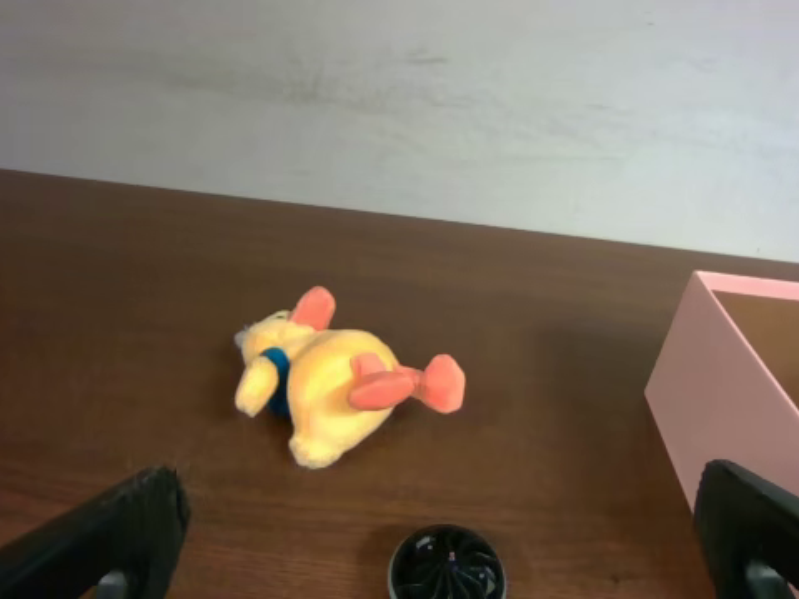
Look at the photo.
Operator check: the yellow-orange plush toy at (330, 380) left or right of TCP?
left
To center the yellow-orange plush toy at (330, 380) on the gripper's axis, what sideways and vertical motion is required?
left: 5.9 centimetres; down: 9.6 centimetres
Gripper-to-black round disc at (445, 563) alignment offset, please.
right: 0.3 centimetres; down: 13.9 centimetres
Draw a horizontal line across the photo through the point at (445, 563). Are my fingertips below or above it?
above
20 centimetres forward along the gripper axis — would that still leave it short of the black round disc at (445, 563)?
no
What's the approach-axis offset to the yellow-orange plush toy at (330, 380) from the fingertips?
17.4 centimetres
